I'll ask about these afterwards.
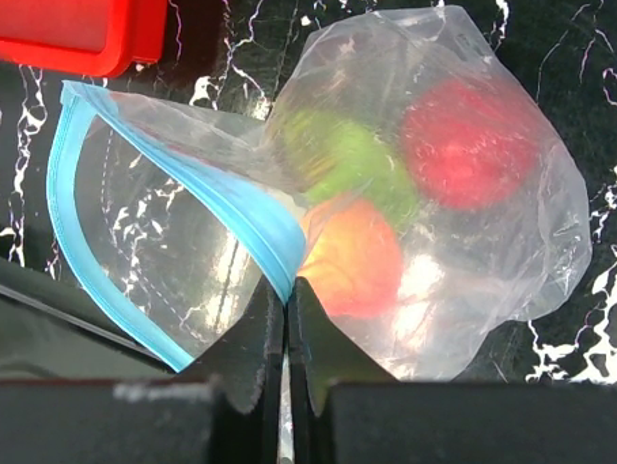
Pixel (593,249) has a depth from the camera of 0.344 meters.
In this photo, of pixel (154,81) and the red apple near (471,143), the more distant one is pixel (154,81).
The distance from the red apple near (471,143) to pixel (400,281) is 0.098 meters.
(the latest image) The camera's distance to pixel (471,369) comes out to 0.378 meters.
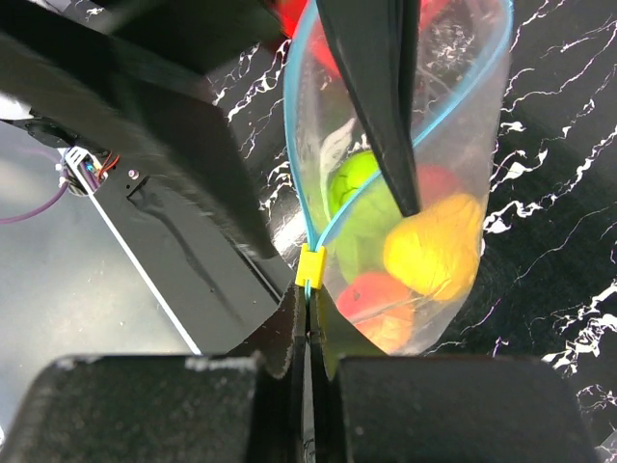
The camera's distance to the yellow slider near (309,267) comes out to 0.131 meters.
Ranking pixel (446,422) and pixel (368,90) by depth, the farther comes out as pixel (368,90).
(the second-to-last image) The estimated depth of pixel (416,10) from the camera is 0.345 meters.
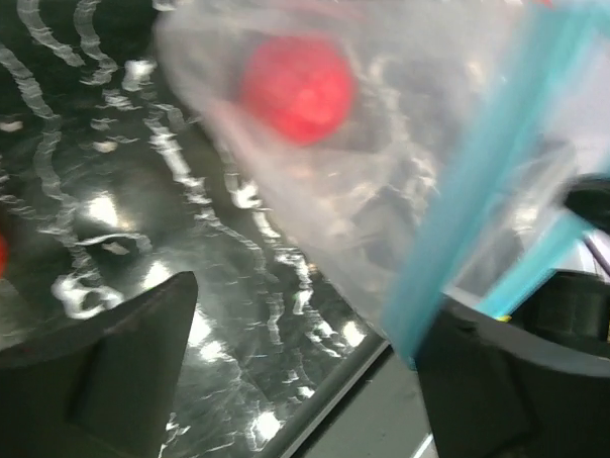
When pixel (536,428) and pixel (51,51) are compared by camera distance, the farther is pixel (51,51).
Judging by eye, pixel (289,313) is 0.327 meters from the camera.
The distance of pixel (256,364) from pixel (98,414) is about 0.243 meters.
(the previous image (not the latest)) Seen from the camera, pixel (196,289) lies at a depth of 0.485 meters.
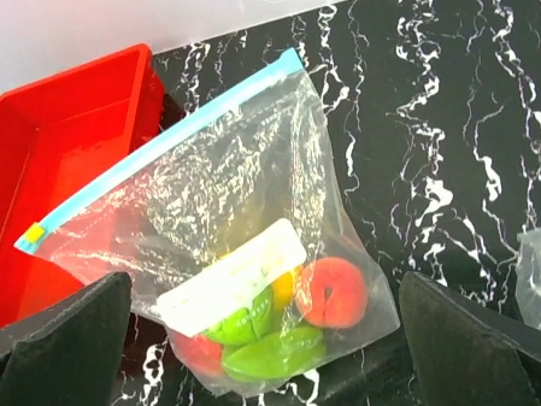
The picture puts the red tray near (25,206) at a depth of 0.713 meters.
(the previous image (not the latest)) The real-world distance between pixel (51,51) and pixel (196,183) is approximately 0.113 meters.
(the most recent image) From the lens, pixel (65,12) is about 0.755 meters away.
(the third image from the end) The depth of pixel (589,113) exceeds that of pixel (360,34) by 0.292 meters.
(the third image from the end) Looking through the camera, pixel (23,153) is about 0.605 meters away.
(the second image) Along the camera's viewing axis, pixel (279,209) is 0.466 meters out.
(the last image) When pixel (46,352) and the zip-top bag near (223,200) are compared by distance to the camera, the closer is pixel (46,352).
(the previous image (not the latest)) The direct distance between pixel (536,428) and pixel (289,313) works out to 0.269 meters.
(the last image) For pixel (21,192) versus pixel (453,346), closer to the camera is pixel (453,346).
